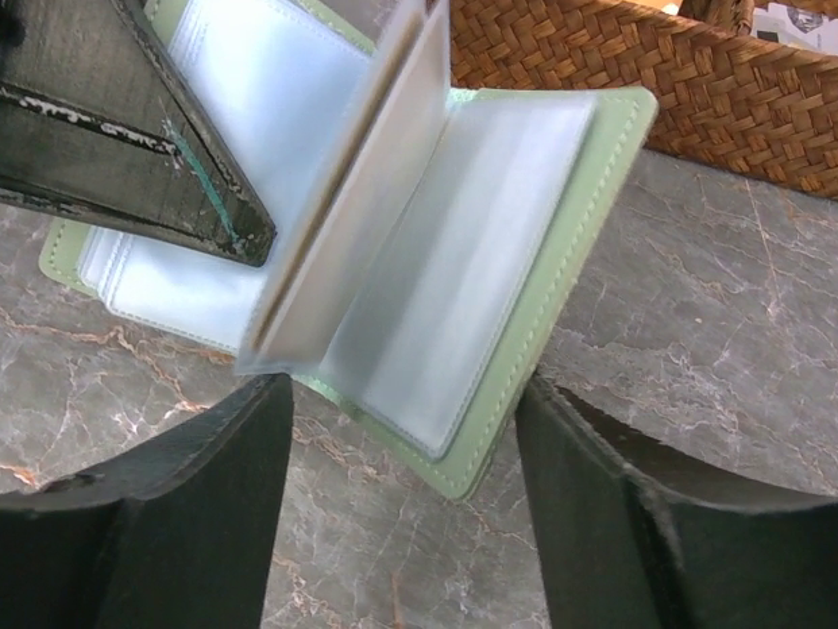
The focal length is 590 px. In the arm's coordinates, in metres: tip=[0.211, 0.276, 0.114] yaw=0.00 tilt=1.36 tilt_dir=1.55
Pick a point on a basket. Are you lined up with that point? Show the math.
Basket: at (804, 119)
Spot straight below the gripper: (403, 372)
Gap right in the picture ≈ 0.196 m
Gap up in the picture ≈ 0.154 m
Picture right, in the arm's axes = (cos(yaw), sin(yaw)) = (cos(0.00), sin(0.00)) = (1.000, 0.000)
Picture up, in the arm's axes = (-sin(yaw), cos(yaw)) = (0.000, 1.000)
Move = gap right × picture right + gap up × picture up = 0.196 × (1.000, 0.000) + 0.154 × (0.000, 1.000) = (0.196, 0.154) m
Goal = tip + move = (0.211, 0.276) + (0.196, 0.154) = (0.407, 0.430) m
Distance to move = √(0.196² + 0.154²) = 0.249 m
Lined up (within 0.02 m)? 0.249 ≥ 0.02, so no
